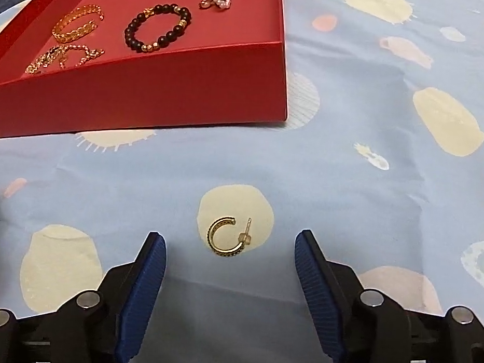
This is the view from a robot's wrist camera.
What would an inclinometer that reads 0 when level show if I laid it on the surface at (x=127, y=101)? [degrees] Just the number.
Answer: 89
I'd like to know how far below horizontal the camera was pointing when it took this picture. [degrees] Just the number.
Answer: 58
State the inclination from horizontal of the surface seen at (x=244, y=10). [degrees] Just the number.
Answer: 3
